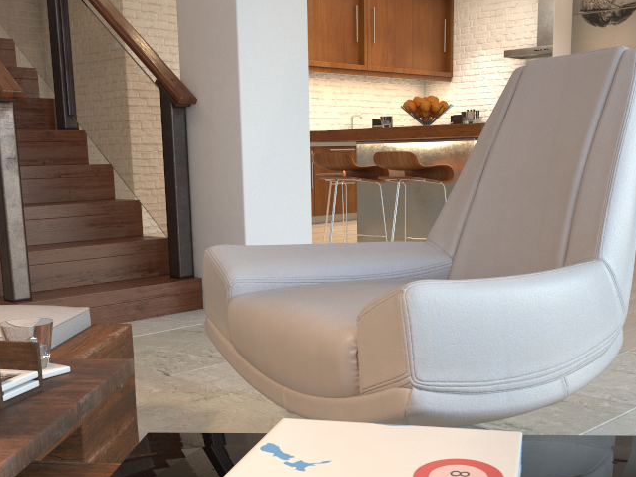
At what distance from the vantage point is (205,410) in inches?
103

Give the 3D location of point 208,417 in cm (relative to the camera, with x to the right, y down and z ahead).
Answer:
(-32, 53, 254)

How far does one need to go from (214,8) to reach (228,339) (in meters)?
2.34

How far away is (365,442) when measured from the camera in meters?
1.07

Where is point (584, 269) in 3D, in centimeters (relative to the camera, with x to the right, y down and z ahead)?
(56, 7, 184)

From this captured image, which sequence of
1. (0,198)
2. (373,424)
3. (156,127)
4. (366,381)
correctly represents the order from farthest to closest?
(156,127), (0,198), (366,381), (373,424)

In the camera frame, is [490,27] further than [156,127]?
Yes

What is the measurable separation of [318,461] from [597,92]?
4.79 feet

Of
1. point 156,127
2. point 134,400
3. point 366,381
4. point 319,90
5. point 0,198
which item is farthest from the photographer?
point 319,90

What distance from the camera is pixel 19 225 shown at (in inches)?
148

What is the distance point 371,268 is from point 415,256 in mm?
132

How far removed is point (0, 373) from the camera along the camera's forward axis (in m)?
1.40

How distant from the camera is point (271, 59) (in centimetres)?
423

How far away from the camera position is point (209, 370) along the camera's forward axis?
3.11m

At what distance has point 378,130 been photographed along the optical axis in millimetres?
5743

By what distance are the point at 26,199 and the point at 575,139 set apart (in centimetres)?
319

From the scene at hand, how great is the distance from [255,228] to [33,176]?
49.3 inches

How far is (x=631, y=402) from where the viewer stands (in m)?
2.61

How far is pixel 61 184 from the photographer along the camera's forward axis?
4.67 metres

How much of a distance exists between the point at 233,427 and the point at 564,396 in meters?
1.05

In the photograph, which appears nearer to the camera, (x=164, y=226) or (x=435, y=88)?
(x=164, y=226)

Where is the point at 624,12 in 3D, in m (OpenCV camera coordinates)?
(2.41, -1.76, 7.11)
